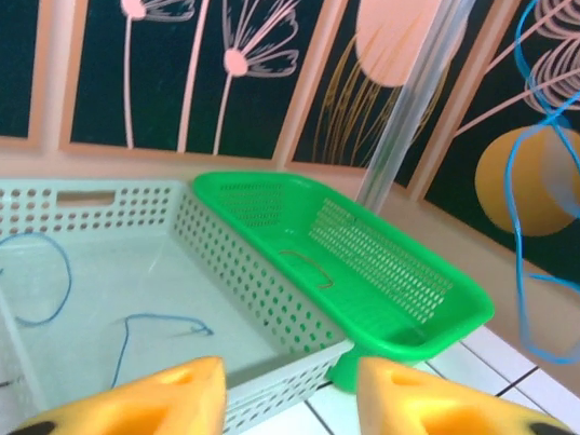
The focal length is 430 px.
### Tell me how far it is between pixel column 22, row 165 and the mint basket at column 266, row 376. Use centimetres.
37.3 centimetres.

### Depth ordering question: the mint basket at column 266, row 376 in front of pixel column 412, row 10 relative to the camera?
Yes.

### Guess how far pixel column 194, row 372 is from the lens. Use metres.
0.081 metres.

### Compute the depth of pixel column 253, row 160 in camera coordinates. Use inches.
26.7 inches.

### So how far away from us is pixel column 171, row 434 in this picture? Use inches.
2.4 inches.

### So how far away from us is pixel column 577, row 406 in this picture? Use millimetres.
560 millimetres.

